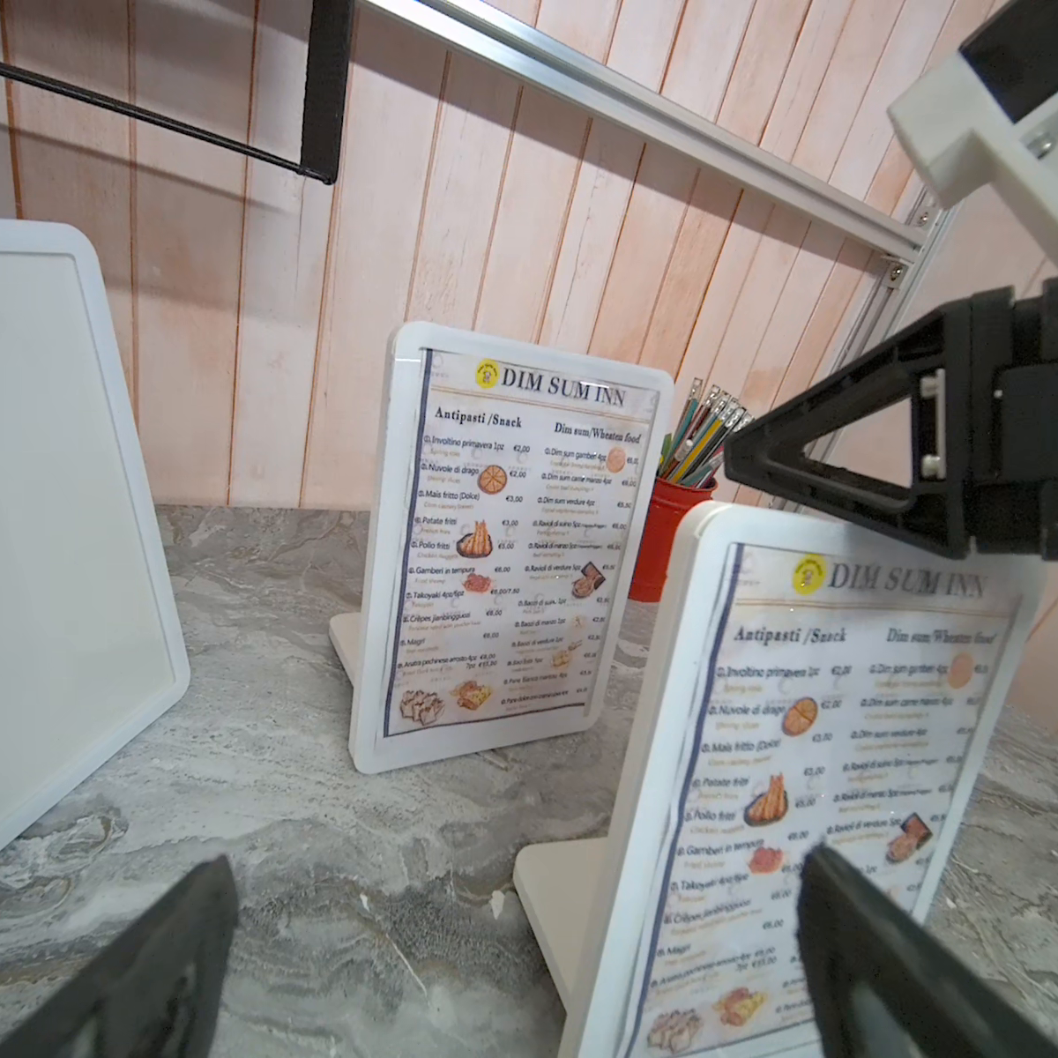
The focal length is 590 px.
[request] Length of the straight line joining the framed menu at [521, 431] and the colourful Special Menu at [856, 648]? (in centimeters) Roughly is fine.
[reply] Estimated: 16 cm.
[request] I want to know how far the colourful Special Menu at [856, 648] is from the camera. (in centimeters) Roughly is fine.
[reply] I'd say 20 cm.
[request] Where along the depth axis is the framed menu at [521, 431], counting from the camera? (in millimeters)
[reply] 284 mm, roughly.
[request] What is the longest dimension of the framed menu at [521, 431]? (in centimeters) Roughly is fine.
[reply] Approximately 21 cm.
